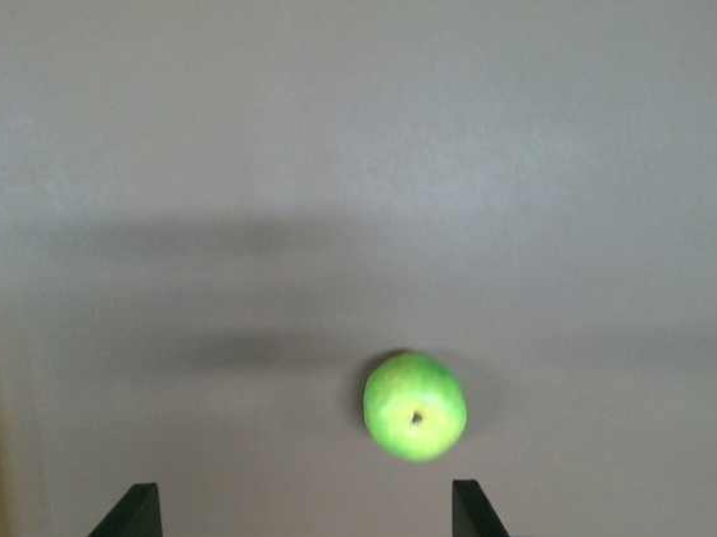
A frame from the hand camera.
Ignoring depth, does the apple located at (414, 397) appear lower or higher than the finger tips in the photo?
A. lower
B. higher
B
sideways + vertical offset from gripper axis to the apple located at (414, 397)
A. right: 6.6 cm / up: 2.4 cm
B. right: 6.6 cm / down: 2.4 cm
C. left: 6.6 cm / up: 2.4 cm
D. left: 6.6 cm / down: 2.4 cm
B
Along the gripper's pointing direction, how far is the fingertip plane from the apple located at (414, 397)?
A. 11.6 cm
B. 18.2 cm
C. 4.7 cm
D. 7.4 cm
B
